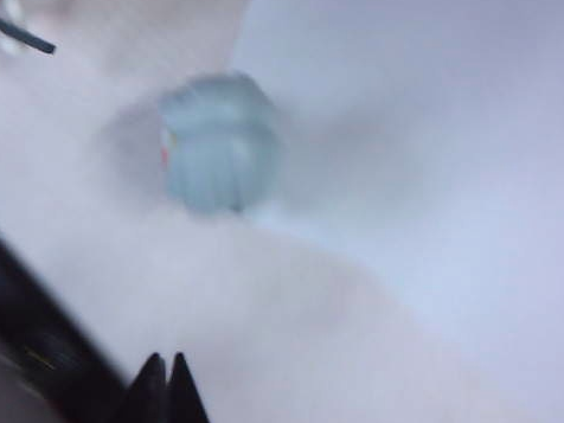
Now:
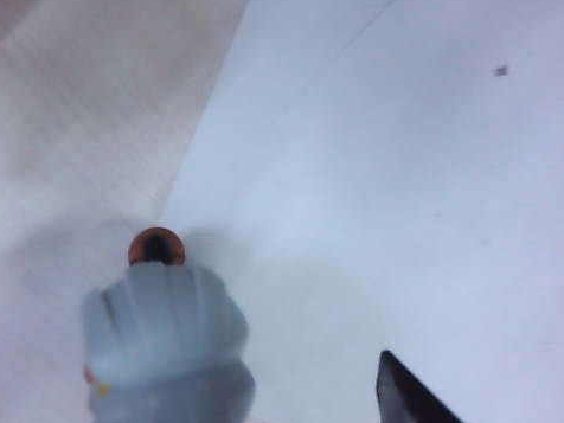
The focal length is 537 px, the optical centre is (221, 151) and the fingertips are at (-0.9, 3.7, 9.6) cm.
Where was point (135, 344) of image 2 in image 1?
[195, 108]
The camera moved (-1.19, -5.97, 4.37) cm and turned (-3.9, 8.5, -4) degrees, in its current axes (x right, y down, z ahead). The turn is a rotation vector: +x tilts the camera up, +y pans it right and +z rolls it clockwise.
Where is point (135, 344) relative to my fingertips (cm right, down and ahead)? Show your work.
Same point in image 1: (195, 108)
Lens distortion: small
With the camera's turn undone = (195, 108) rotated by (3.9, -8.5, 4) degrees = (118, 65)
Parallax in y = 65 - 344 = -279 px
Pixels from centre = 65 - 151 = -86 px
Depth = (focal length * move down - pixels from centre * move ahead) / parallax = (537 * (-5.97) - (-86) * 4.37) / (-279) = (-3205.89 - (-375.82)) / (-279) = -2830.07 / (-279) = 10.1 cm
Right of the camera = (x - centre x) * depth / focal length = (135 - 221) * 10.1 / 537 = -1.6 cm
Down from the camera = (y - centre y) * depth / focal length = (344 - 151) * 10.1 / 537 = 3.6 cm
Offset = (right, down, depth) - fingertips = (-1.6, 3.6, 10.1) - (-0.9, 3.7, 9.6) = (-0.7, -0.1, 0.5) cm
Would closing now pinch that exact spot? yes
